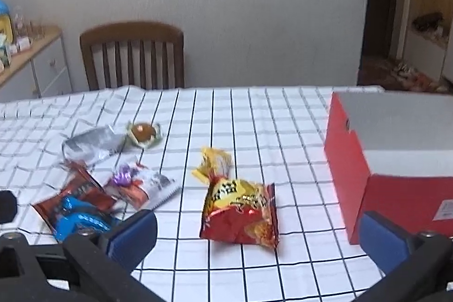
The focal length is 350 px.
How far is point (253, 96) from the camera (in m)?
0.731
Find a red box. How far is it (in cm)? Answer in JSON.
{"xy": [429, 161], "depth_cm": 53.2}
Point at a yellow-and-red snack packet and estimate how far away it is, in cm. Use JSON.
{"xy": [239, 211], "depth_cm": 36.0}
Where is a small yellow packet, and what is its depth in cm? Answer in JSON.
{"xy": [216, 161], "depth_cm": 47.4}
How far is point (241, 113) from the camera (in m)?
0.663
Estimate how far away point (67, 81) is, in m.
1.250
